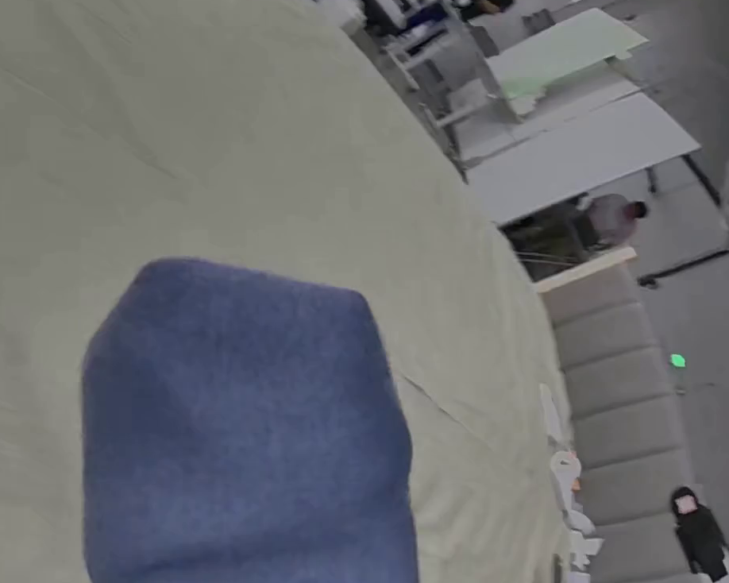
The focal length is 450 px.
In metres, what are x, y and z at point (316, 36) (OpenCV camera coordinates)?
(-0.060, -0.416, 0.667)

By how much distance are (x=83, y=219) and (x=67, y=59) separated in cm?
12.7

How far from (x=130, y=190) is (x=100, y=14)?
0.567 ft

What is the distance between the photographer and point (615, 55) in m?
3.648

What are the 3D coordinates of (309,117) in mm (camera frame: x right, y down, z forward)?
(-55, -195, 484)

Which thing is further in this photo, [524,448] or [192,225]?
[524,448]

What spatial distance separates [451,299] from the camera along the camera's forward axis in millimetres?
644

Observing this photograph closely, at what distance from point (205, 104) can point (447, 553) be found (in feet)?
1.466

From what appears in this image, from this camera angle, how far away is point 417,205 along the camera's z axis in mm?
685

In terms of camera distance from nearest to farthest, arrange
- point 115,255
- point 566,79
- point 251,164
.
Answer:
point 115,255
point 251,164
point 566,79

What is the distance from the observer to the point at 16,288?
155mm

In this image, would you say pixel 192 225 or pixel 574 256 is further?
pixel 574 256

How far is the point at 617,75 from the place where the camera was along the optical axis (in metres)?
3.458

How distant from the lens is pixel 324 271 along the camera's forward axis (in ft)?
1.214

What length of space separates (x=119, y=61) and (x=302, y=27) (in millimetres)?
444

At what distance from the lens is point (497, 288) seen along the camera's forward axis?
95.6 centimetres

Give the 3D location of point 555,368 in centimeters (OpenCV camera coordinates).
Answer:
(57.7, 20.8, 128.2)

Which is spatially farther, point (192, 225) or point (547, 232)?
point (547, 232)

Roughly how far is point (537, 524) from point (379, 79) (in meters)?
0.883

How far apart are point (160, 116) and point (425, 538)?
0.394 metres

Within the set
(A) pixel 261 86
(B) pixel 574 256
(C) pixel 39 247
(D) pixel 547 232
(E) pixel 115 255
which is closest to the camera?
(C) pixel 39 247

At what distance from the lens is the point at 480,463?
52.1cm

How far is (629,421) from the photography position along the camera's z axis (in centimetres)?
114.3
